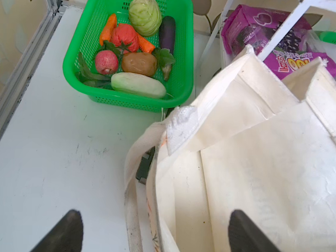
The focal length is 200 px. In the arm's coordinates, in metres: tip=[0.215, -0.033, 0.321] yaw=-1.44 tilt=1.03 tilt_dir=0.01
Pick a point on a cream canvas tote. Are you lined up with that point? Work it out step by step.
Cream canvas tote: at (274, 177)
Going straight down, the gripper lands at: (121, 236)
Offset right in the picture: about 0.215 m
Offset up in the picture: about 0.068 m
Picture right, in the arm's axes = (cos(yaw), sin(yaw)) = (cos(-1.44), sin(-1.44)) = (0.130, -0.991)
Picture up, in the arm's axes = (-sin(yaw), cos(yaw)) = (0.991, 0.130)
Move = offset right * picture right + offset up * picture up = 0.215 * (0.130, -0.991) + 0.068 * (0.991, 0.130) = (0.095, -0.204) m
New position = tip + move = (0.215, -0.033) + (0.095, -0.204) = (0.310, -0.237) m
Length of the move = sqrt(0.095^2 + (-0.204)^2) = 0.225 m
Lined up (within 0.02 m)? 0.225 >= 0.02, so no
